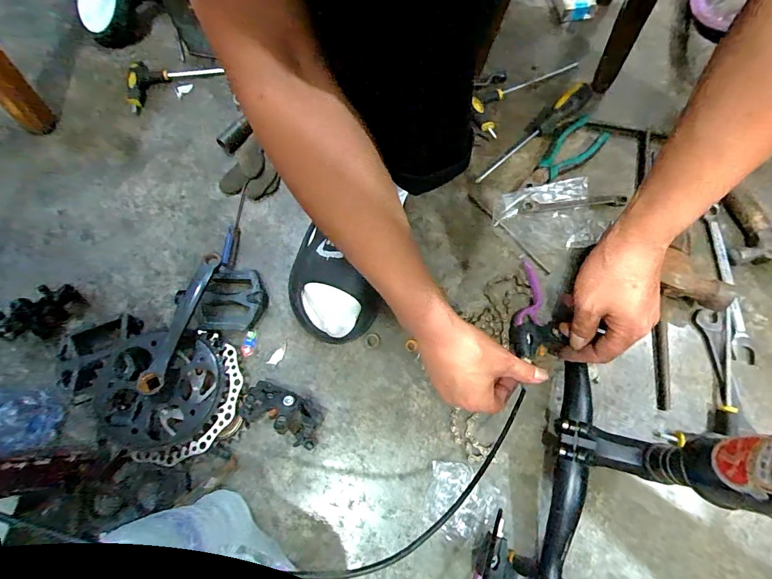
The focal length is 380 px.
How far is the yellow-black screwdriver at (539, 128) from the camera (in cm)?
55.5
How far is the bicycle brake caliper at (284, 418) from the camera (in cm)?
42.5
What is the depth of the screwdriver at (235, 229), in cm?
52.0
